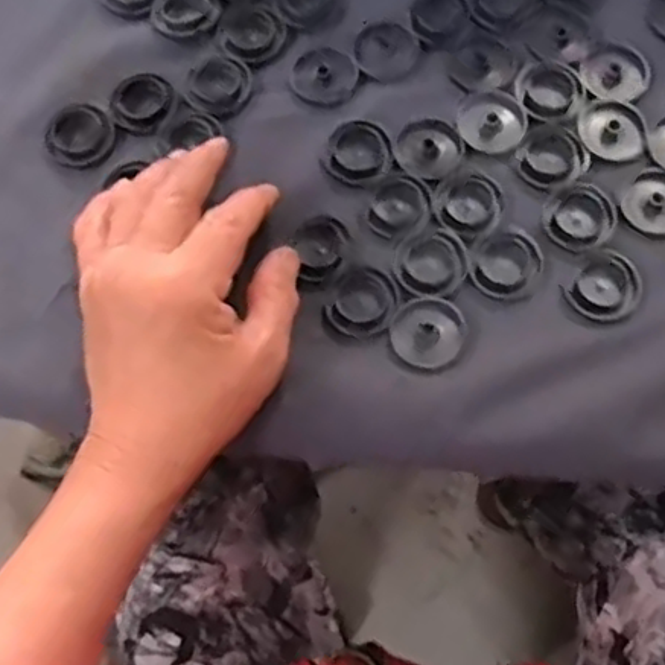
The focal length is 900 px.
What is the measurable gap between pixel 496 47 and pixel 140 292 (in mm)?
225

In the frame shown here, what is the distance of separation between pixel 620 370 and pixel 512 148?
4.78 inches

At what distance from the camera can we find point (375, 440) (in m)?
0.39

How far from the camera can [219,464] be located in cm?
46.4

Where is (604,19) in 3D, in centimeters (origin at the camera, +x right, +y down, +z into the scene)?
(14.0, -16.2, 45.2)

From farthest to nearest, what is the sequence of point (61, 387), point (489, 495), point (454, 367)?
point (489, 495) → point (61, 387) → point (454, 367)

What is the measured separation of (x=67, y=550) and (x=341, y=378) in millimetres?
128

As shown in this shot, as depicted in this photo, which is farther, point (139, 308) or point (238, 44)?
point (238, 44)

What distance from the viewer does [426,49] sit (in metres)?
0.46

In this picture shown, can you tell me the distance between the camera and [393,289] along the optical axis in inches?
16.39

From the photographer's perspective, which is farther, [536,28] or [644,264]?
[536,28]

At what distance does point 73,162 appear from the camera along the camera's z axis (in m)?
0.46

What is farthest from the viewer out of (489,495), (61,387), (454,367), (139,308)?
(489,495)

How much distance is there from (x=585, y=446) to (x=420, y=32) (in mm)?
228

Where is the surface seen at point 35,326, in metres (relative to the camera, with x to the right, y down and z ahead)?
(-0.136, -0.003, 0.434)

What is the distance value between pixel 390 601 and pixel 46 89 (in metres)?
0.57

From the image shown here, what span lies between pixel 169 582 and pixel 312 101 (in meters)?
0.25

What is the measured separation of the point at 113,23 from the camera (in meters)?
0.48

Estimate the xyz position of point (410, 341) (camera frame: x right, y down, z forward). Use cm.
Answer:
(3.5, 0.4, 40.7)

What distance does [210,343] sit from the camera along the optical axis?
36.6 centimetres

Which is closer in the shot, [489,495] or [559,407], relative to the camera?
[559,407]

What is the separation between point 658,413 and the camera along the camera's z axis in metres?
0.39

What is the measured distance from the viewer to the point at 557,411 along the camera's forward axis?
393mm
